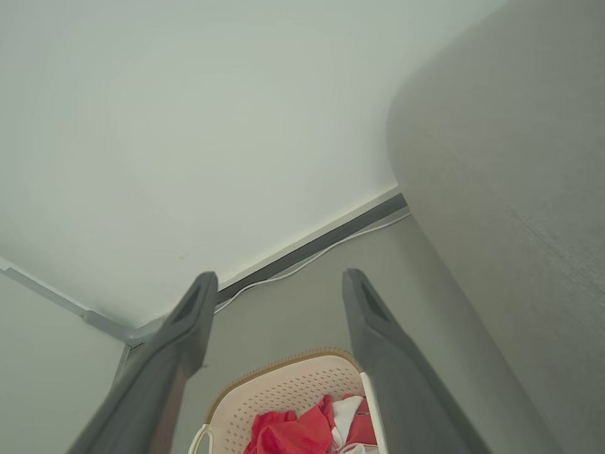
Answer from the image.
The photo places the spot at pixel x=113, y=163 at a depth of 65.0 cm.
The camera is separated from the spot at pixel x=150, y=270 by 84.6 cm.
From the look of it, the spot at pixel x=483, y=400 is 44.8 cm from the camera.
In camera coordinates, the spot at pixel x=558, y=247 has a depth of 21.2 cm.
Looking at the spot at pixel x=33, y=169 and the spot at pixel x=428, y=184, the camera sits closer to the spot at pixel x=428, y=184.
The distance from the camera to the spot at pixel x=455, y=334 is 53.2 cm.
